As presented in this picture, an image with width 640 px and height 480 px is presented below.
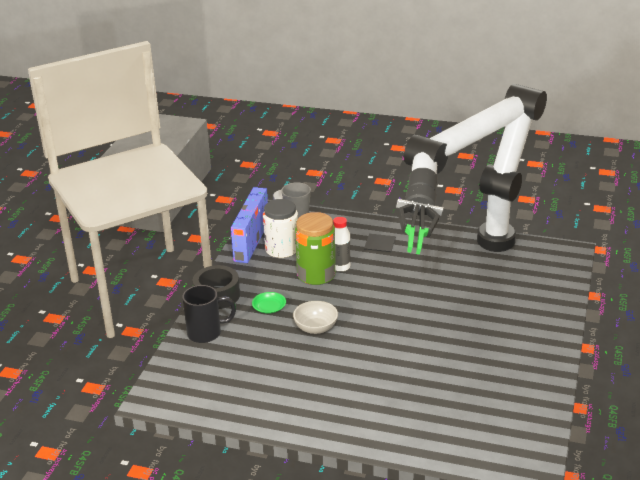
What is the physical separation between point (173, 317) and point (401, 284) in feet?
4.910

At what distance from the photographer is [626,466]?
3.075 meters

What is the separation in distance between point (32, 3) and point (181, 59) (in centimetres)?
78.9

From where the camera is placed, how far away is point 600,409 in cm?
327.7

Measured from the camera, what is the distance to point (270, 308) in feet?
7.668

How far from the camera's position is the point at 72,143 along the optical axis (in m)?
3.647

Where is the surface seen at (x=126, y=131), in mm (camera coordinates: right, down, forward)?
(-682, -382, 3730)

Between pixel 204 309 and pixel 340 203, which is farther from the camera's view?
pixel 340 203

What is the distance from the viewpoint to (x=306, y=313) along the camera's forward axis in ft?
7.557

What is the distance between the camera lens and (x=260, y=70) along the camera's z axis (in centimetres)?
503.0

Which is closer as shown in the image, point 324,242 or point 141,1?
point 324,242

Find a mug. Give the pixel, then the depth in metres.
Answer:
(204,313), 2.207 metres

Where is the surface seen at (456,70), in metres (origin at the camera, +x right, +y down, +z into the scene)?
(0.614, -0.763, 4.760)

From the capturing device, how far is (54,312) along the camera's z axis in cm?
376.0

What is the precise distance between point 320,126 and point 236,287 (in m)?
2.631

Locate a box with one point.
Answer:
(249, 225)

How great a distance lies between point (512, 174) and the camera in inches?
94.98

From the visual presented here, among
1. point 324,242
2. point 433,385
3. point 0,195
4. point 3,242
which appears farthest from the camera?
point 0,195

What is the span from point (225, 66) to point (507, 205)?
9.376ft
